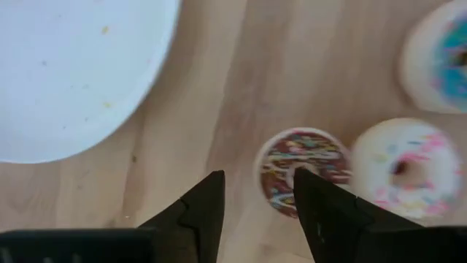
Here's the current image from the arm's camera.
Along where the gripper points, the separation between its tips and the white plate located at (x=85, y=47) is 44 mm.
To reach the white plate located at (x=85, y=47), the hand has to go left.
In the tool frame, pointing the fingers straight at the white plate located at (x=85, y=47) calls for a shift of 95 mm left and 56 mm up.
